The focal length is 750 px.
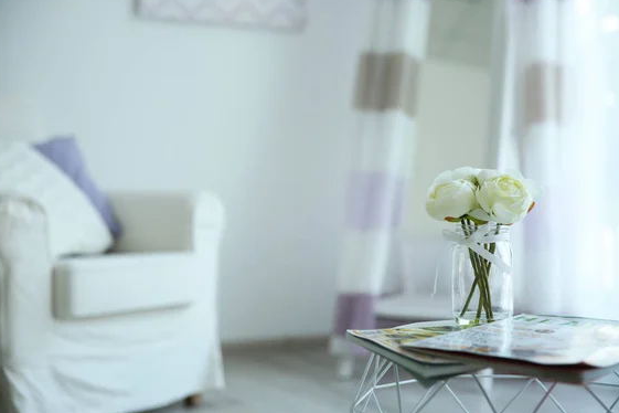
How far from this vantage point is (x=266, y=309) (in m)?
3.11

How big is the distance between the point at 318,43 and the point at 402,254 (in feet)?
3.15

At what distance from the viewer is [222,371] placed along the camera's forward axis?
2460mm

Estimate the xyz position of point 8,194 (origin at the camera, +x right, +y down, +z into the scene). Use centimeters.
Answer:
(-72, -3, 181)

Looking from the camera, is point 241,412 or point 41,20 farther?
point 41,20

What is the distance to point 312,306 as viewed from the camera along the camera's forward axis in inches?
126

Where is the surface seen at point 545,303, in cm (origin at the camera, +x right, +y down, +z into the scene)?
(75, 31, 238)

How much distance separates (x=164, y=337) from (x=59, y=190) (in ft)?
1.67

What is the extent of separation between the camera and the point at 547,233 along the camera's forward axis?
240 centimetres

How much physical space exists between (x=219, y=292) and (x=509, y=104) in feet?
4.37

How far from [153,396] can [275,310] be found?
106cm

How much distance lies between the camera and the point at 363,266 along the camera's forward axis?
8.49 feet

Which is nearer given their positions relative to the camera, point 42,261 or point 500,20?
point 42,261

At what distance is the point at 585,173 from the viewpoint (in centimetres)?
241

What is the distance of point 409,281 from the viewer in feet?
9.40

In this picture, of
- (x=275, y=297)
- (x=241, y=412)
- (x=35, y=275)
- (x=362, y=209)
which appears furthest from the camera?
(x=275, y=297)

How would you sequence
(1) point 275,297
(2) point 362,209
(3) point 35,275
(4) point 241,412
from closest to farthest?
(3) point 35,275 < (4) point 241,412 < (2) point 362,209 < (1) point 275,297

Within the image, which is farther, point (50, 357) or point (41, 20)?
point (41, 20)

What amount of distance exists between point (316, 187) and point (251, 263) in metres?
0.42

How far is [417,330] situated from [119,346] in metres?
1.07

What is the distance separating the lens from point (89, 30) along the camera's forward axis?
279cm

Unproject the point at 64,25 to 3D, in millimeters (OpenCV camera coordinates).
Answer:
(-896, -660, 2758)

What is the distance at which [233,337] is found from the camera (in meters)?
3.03
